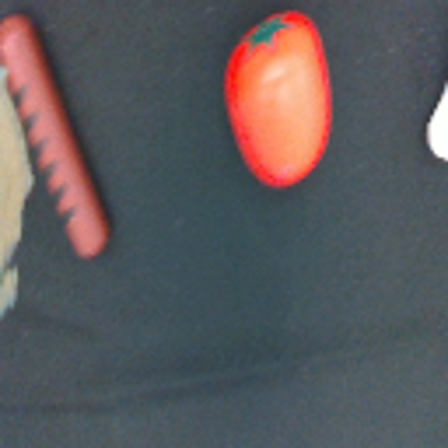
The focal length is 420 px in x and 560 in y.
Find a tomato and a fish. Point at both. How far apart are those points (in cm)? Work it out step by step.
Tomato: pixel (278, 99), depth ≈ 20.2 cm
Fish: pixel (439, 127), depth ≈ 25.3 cm
Offset in the image plane ≈ 10.1 cm
Depth offset = 25.3 - 20.2 = 5.1 cm
Total distance = √(offset in the image plane² + depth offset²) = √(10.1² + 5.1²) = 11.3 cm
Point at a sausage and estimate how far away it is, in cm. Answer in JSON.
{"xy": [54, 138], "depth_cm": 23.9}
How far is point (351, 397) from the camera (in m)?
0.327
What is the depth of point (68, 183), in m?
0.248
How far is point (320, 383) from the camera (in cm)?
32.2
